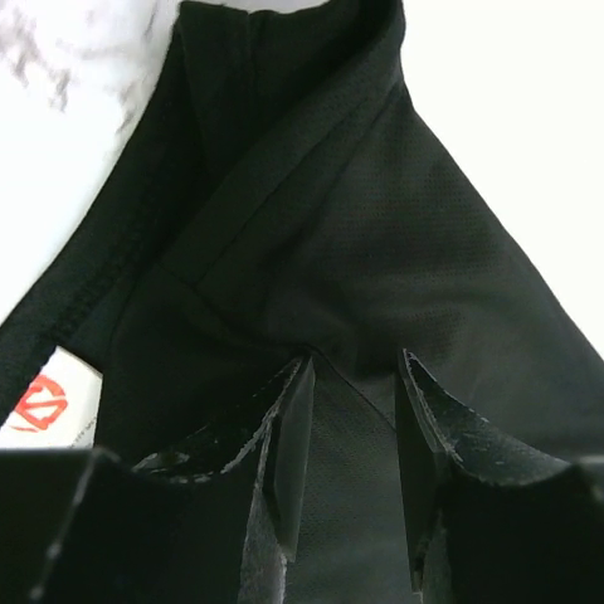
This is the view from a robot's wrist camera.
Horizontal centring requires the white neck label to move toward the right.
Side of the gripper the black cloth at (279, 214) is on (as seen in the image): left
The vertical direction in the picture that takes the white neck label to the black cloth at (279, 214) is up.
